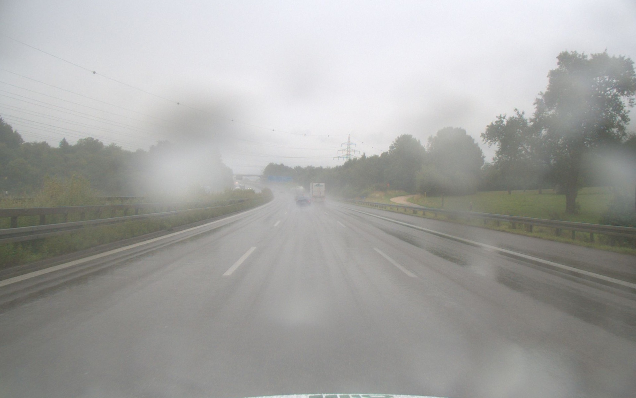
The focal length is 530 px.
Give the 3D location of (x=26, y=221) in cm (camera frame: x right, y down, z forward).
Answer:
(-764, 64, 1378)

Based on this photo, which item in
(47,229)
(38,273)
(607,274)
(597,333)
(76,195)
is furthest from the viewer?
(76,195)

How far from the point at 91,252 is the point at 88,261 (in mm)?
2401

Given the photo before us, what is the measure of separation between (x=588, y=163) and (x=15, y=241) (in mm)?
55076

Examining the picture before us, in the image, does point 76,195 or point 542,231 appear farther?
point 542,231

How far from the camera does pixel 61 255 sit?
1325 centimetres

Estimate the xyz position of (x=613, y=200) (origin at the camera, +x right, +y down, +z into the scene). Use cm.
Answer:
(1163, 17, 2140)

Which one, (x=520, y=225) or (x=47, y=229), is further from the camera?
(x=520, y=225)

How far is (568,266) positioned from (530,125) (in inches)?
2109

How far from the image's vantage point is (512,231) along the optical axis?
971 inches

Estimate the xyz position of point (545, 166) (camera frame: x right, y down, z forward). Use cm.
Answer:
(2660, -332, 6406)

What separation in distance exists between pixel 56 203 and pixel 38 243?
3373 mm

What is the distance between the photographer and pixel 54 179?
18.8m

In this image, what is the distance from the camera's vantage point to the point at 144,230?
66.7 feet

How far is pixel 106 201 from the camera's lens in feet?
62.0

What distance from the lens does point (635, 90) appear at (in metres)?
54.9

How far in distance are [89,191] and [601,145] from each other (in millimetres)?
49891

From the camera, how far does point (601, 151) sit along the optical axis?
174 ft

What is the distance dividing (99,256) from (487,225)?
21.0 m

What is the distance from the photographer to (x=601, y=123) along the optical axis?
53723 millimetres

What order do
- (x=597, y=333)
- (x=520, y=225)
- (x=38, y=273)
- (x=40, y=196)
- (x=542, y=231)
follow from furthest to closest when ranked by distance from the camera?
(x=520, y=225) > (x=542, y=231) > (x=40, y=196) > (x=38, y=273) > (x=597, y=333)

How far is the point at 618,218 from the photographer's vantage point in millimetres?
21230
